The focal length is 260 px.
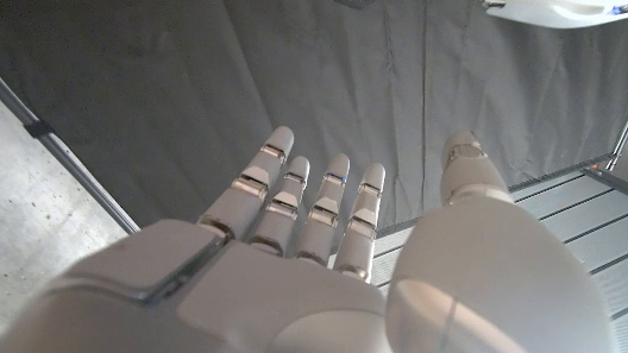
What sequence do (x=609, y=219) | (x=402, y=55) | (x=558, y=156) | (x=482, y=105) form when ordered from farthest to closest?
1. (x=609, y=219)
2. (x=558, y=156)
3. (x=482, y=105)
4. (x=402, y=55)

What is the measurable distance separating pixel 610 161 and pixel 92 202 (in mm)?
1671

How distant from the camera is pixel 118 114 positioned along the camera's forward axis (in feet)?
1.838

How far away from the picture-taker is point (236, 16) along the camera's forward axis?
514 mm

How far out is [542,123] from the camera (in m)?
0.746

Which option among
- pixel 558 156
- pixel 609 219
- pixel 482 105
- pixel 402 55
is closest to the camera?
pixel 402 55

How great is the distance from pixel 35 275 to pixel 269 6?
0.632m

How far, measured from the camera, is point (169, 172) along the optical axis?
63.4 cm

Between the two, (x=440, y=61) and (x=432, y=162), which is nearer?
(x=440, y=61)

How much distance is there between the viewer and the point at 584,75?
69.2cm

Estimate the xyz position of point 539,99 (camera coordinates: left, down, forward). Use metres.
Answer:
(-0.642, -0.203, 0.706)

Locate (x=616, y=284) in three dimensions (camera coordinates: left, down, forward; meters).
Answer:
(-1.541, 0.507, 1.156)

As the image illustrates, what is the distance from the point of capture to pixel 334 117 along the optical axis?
2.083ft

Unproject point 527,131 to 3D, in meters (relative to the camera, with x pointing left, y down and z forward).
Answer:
(-0.649, -0.127, 0.751)

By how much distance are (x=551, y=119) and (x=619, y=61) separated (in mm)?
213

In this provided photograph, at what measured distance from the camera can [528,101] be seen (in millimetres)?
703

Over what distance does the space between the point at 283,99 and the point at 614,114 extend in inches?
41.72

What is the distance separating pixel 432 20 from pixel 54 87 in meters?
0.721

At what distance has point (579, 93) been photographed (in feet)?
2.358

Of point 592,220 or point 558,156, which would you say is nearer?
point 558,156

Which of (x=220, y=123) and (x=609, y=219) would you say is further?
(x=609, y=219)

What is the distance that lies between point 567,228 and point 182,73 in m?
2.063

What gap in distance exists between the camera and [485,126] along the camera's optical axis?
2.357 ft
